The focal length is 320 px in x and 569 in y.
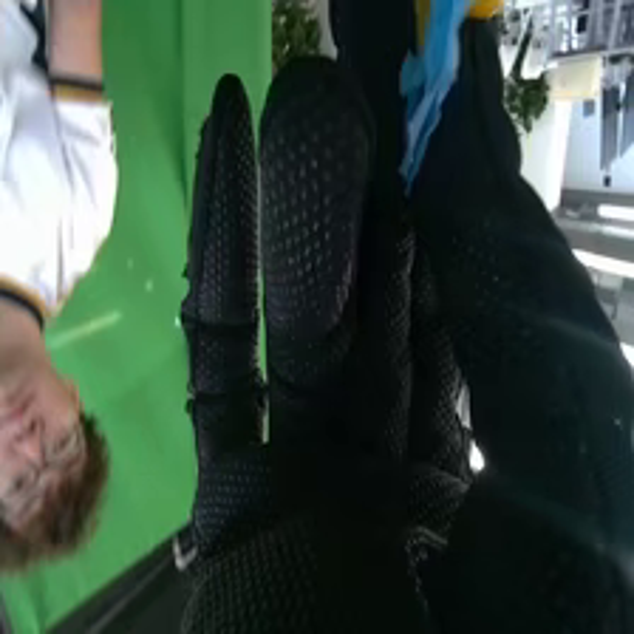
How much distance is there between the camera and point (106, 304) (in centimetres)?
118.9

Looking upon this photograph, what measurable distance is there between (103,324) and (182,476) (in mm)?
527

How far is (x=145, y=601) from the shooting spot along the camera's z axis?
92.91 inches

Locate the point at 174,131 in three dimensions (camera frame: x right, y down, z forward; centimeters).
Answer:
(-60.7, -42.8, 132.2)

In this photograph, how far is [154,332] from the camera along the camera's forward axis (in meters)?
1.325

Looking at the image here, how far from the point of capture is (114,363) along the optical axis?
122.8 cm

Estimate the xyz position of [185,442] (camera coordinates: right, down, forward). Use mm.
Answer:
(-621, 333, 1469)

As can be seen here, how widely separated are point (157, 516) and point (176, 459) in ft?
0.510

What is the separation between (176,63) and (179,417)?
0.854 meters

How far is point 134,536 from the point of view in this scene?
1348 millimetres

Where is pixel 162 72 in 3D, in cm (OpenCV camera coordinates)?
(-63.1, -54.7, 127.2)

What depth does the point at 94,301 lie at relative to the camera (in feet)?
3.812

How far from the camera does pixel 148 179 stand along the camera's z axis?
4.153 ft

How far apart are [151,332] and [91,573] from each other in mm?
569

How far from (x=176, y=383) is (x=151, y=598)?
1.556 m

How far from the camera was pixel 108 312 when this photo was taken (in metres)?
1.199

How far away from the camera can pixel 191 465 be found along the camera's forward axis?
150.0cm
